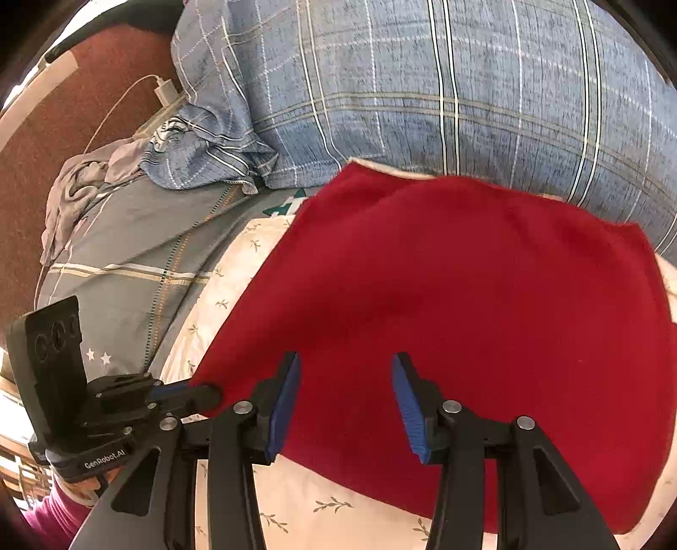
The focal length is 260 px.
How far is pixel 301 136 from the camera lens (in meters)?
0.29

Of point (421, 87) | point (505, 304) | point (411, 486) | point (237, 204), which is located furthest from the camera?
point (237, 204)

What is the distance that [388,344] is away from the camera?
0.15m

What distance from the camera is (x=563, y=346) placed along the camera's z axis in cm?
11.5

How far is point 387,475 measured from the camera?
0.397ft

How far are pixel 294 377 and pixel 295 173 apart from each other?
32.0 centimetres

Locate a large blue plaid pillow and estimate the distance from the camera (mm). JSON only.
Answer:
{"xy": [423, 92], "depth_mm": 189}

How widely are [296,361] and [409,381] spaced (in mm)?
49

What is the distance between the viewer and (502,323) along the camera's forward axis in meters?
0.14

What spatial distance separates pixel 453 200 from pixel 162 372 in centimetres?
33.0

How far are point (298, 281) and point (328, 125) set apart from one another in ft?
0.67

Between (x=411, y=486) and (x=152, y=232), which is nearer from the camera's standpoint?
(x=411, y=486)

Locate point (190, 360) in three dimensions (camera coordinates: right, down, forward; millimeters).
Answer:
(-152, 71, 218)

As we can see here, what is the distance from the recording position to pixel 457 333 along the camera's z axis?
143 mm

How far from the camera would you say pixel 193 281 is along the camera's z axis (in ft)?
0.98

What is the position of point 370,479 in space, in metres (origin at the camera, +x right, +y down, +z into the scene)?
(0.016, 0.114, 0.124)

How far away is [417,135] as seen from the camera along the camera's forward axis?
0.737 feet

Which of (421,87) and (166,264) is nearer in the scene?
(421,87)

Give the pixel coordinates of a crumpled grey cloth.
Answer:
(80, 186)
